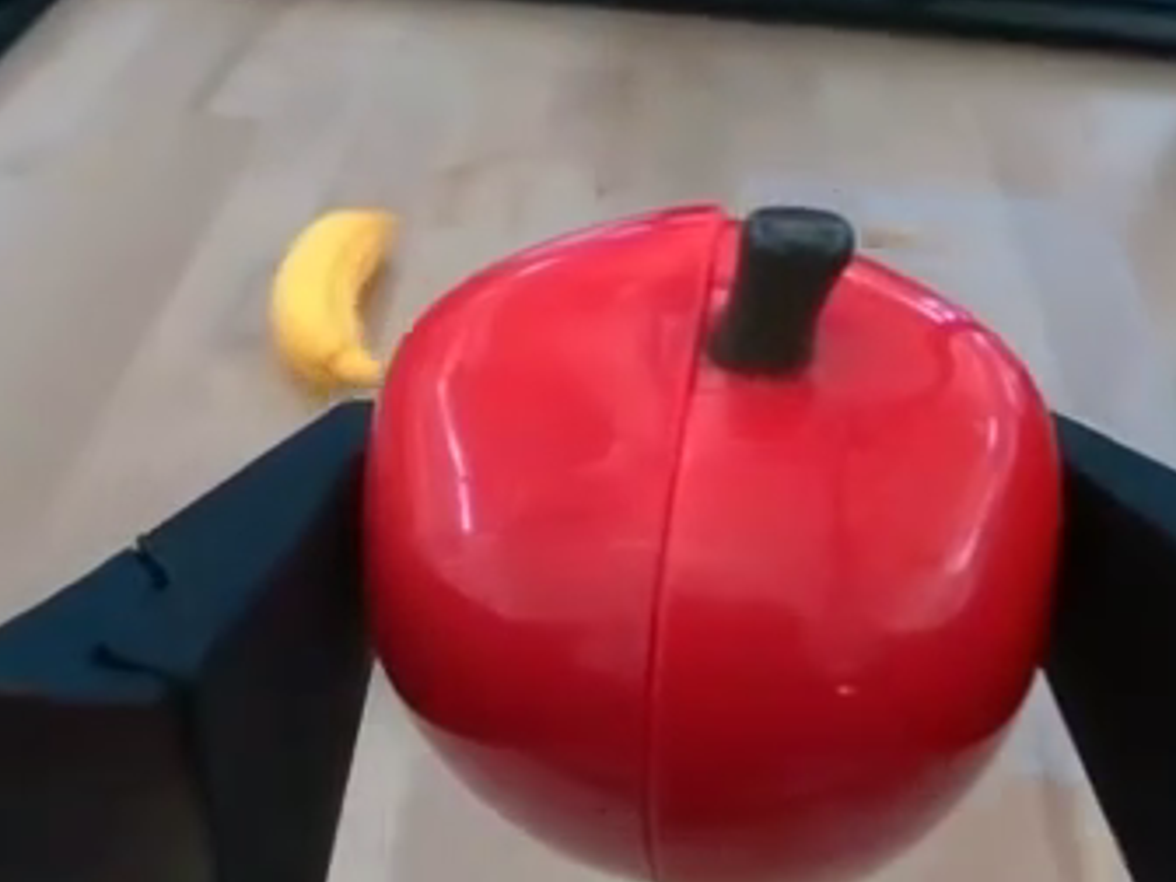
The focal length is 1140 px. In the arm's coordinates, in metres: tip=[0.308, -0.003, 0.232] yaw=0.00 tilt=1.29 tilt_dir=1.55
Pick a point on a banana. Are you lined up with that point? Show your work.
Banana: pixel (341, 246)
Spot straight below the gripper: (723, 470)
Error right in the image ≈ -0.109 m
Error up in the image ≈ 0.302 m
Image right, in the arm's axes = (cos(yaw), sin(yaw)) = (cos(0.00), sin(0.00)) = (1.000, 0.000)
Image up, in the arm's axes = (-sin(yaw), cos(yaw)) = (0.000, 1.000)
Move = error right · image right + error up · image up = -0.109 · (1.000, 0.000) + 0.302 · (0.000, 1.000) = (-0.109, 0.302) m
Goal = tip + move = (0.308, -0.003) + (-0.109, 0.302) = (0.199, 0.299) m
Length of the move = √((-0.109)² + 0.302²) = 0.321 m
Lined up (within 0.02 m)? 0.321 ≥ 0.02, so no
